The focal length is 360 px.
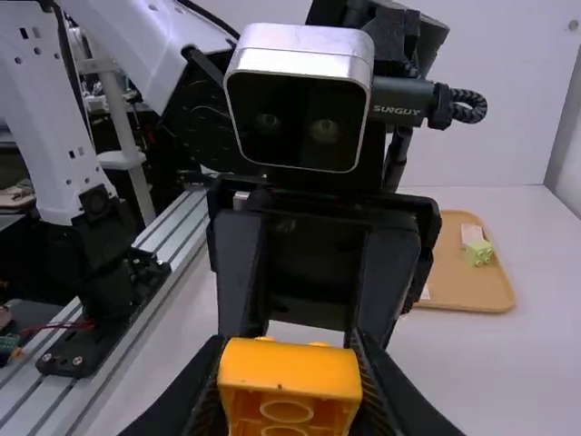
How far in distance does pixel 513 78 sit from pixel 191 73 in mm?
690

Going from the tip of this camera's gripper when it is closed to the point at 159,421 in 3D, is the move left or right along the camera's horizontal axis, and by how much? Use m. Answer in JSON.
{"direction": "left", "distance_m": 0.021}

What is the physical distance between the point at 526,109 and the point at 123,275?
0.77 meters

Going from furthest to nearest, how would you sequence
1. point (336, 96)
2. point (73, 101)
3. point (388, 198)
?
point (73, 101) > point (388, 198) > point (336, 96)

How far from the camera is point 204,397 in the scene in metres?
0.07

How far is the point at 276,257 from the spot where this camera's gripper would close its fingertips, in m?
0.06

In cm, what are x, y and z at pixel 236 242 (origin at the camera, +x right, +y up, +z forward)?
(-2.0, -0.7, 13.1)

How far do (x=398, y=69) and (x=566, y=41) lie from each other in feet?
2.44

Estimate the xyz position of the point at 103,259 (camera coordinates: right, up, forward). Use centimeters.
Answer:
(-20.6, -4.1, 38.7)

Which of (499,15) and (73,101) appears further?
(499,15)

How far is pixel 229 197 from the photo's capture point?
159 mm

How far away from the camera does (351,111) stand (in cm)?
10.2

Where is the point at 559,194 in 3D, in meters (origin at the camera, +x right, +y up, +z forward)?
(0.563, 0.058, 0.740)

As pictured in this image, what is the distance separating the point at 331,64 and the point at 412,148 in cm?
72.8

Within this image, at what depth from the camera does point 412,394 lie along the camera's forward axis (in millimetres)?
61

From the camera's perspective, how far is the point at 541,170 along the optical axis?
2.457 feet

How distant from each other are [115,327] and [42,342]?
0.297 ft

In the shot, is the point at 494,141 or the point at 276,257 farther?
the point at 494,141

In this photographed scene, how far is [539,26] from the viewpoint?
622mm

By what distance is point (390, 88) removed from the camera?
10.7cm

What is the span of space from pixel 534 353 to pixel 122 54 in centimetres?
49.7

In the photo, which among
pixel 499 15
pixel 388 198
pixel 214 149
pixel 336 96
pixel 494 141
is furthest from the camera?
pixel 494 141

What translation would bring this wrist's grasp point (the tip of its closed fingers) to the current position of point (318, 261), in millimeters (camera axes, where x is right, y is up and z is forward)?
(11, 18, 56)

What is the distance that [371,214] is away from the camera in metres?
0.14

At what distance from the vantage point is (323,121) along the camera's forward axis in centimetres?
10.8

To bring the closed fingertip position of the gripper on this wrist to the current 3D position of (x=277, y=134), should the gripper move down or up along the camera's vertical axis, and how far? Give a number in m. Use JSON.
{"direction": "up", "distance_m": 0.063}

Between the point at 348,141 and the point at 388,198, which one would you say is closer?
the point at 348,141
